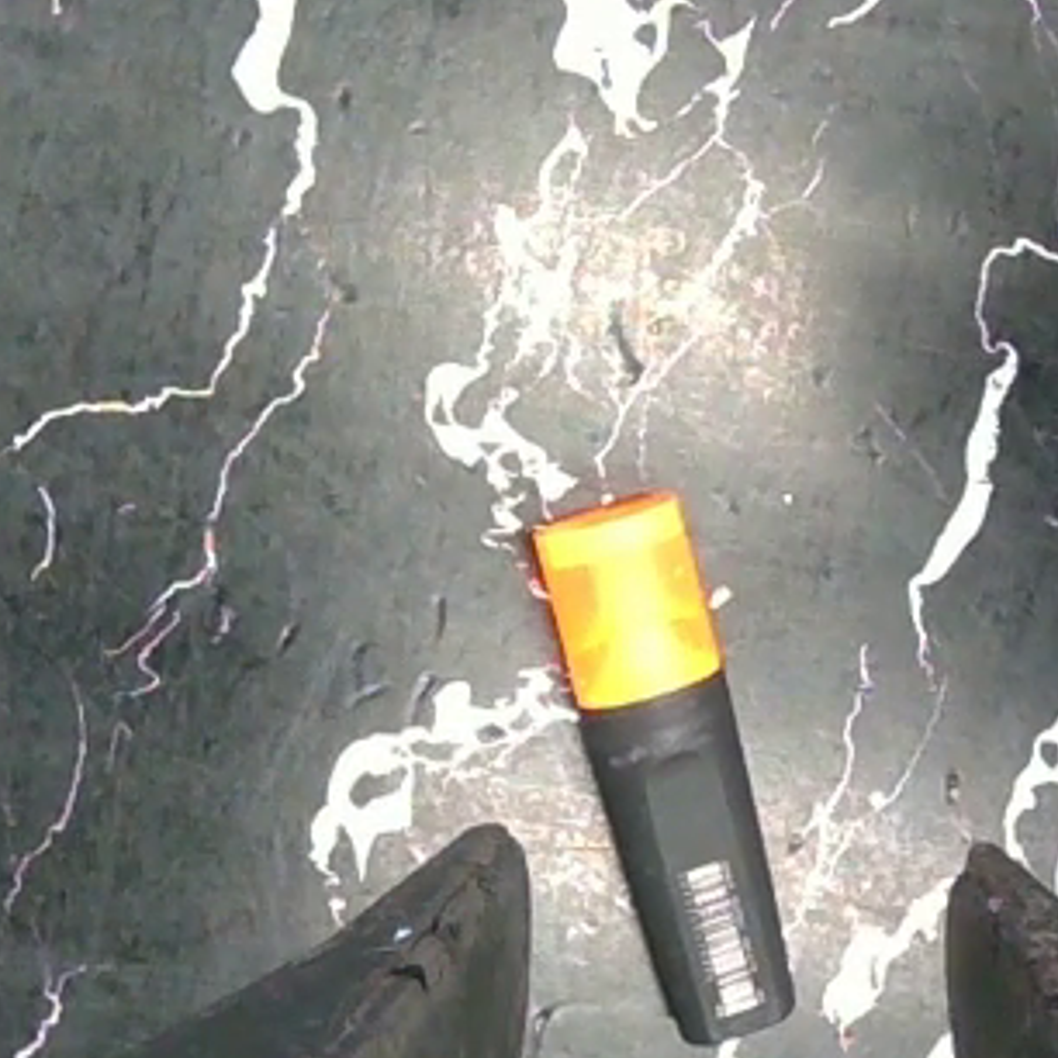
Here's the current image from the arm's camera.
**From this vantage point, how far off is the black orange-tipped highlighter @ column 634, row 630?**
26.3 cm

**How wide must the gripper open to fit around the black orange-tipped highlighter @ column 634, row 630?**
2.7 cm

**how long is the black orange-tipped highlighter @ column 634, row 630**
10.4 cm

